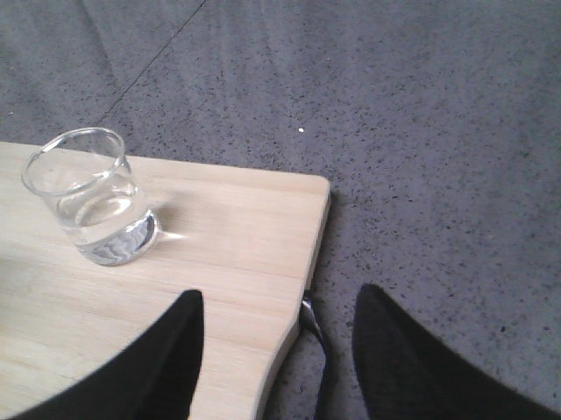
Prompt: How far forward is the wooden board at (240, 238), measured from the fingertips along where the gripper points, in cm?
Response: about 11.6 cm

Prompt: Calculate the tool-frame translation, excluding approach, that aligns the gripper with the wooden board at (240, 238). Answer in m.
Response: left by 0.023 m and down by 0.032 m

